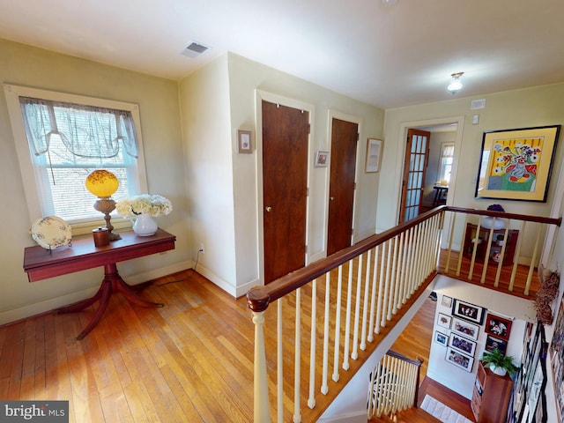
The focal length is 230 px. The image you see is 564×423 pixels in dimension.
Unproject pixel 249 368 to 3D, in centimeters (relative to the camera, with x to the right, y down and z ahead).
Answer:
(-22, 108, 158)

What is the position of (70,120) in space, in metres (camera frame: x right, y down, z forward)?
(-1.89, -0.82, 2.06)

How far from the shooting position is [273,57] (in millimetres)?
2068

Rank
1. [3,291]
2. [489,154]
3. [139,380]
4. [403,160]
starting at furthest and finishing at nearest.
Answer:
1. [403,160]
2. [489,154]
3. [3,291]
4. [139,380]

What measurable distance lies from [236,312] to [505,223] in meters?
3.47

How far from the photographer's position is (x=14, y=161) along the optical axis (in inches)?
74.3

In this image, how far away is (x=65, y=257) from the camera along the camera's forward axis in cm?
168

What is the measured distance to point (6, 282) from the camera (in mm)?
1955

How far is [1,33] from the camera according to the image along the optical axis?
168cm

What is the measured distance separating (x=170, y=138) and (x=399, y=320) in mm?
3001

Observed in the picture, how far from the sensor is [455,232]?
3502 mm

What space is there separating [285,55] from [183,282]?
2.57m

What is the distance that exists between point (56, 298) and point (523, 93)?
5576mm

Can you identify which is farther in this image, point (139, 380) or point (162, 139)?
point (162, 139)

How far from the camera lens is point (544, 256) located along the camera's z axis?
274cm

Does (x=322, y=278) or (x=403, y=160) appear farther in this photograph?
(x=403, y=160)

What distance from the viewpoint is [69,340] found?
5.98 feet

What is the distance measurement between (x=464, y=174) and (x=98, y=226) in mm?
4618

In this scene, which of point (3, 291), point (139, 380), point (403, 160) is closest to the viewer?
point (139, 380)

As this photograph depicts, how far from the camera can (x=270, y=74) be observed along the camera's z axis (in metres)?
2.29

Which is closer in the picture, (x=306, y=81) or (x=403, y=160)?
(x=306, y=81)

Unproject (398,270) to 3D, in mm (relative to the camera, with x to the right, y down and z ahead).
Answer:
(987, 503, 1949)

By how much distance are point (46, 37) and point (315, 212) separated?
9.41 feet
